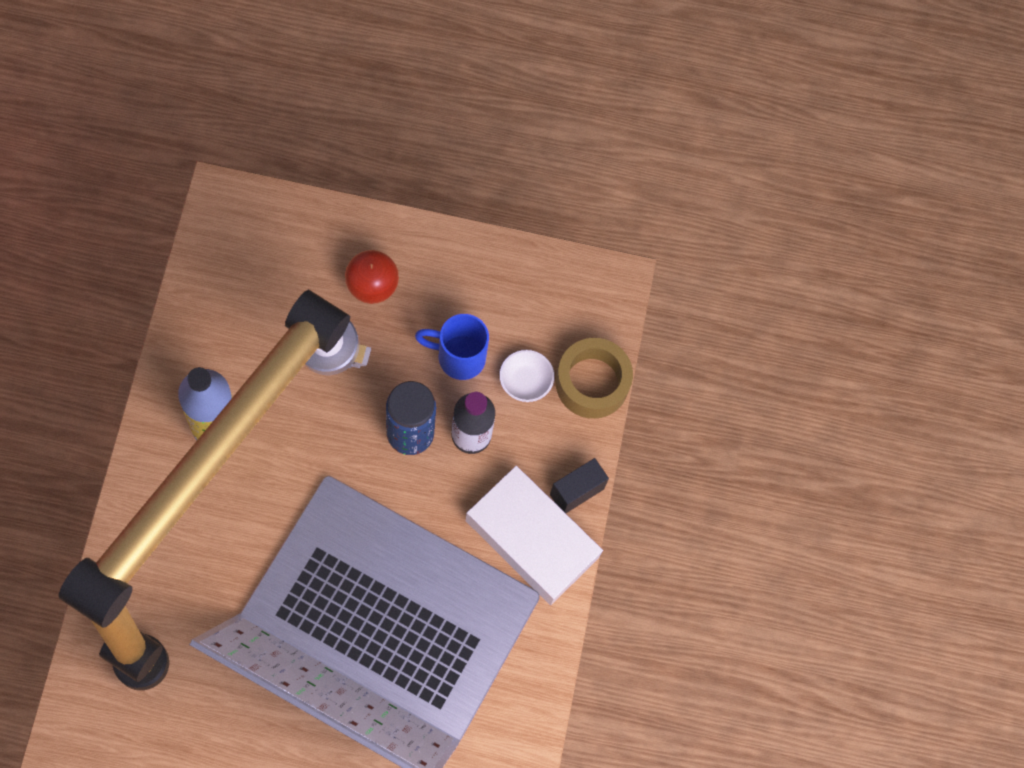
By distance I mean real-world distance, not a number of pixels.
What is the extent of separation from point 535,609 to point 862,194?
4.545 ft

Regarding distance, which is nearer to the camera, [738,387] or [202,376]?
[202,376]

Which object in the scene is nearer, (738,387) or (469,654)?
(469,654)

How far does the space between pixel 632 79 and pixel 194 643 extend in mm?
1727

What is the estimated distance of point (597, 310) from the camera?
2545mm

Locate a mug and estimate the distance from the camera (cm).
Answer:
[459,345], 250.9 cm

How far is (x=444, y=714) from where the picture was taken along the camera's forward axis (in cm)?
233.3

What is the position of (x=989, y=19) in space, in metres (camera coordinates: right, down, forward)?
(0.989, -0.755, 3.542)

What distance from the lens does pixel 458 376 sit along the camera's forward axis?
248.3cm

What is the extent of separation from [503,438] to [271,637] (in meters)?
0.438

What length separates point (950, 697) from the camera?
10.153 feet

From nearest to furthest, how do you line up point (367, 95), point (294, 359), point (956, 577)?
point (294, 359), point (956, 577), point (367, 95)

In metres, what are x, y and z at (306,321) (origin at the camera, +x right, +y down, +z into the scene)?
(-0.251, -0.076, 2.091)

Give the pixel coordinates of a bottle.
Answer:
(473, 423)

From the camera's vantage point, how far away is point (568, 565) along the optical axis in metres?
2.370

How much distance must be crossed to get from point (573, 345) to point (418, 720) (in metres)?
0.578

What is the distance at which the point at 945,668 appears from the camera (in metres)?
3.111

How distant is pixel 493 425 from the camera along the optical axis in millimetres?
2402

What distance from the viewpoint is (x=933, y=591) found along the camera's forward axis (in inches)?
124.18
